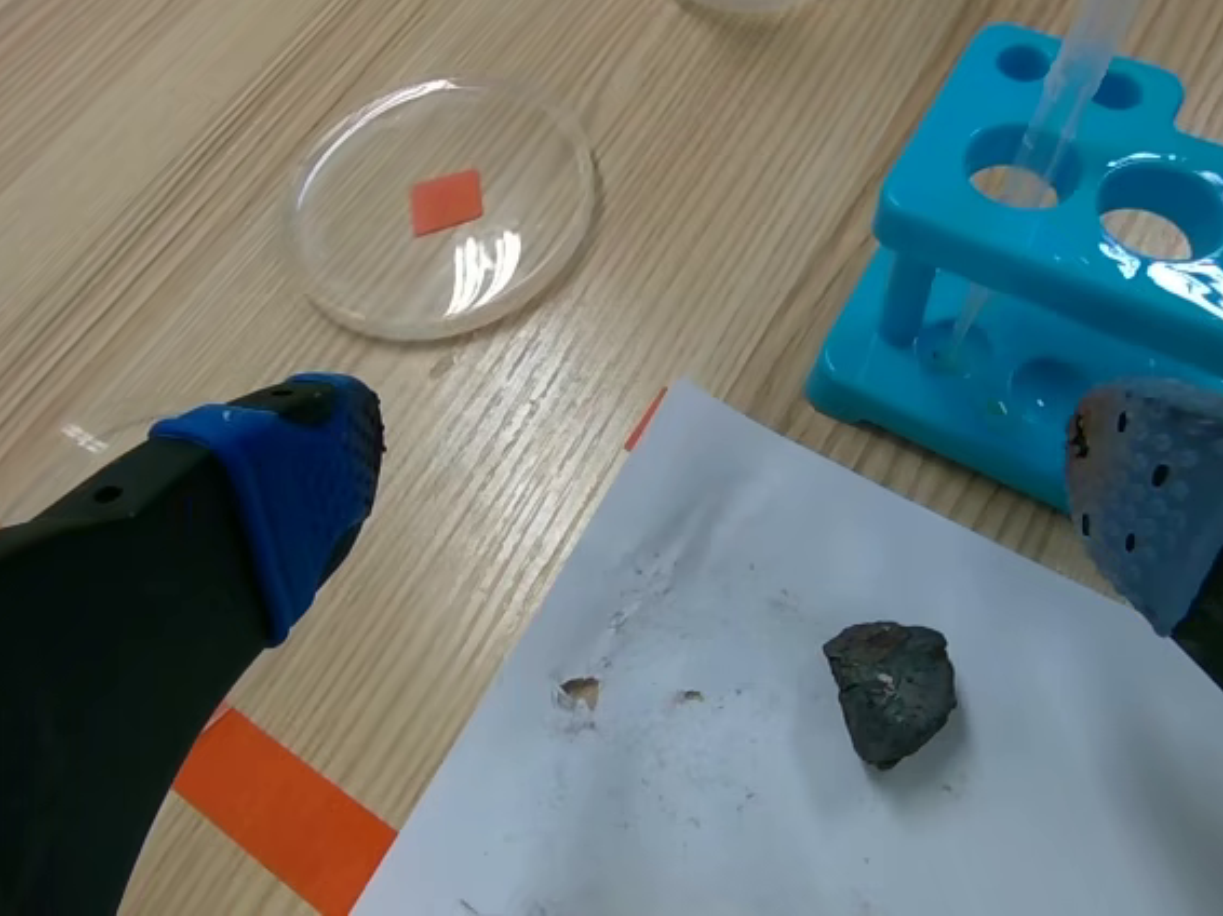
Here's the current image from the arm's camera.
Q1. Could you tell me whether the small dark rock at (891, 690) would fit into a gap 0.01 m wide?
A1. No

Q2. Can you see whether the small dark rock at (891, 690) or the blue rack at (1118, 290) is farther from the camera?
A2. The small dark rock

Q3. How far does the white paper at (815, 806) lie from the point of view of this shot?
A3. Roughly 6.5 in

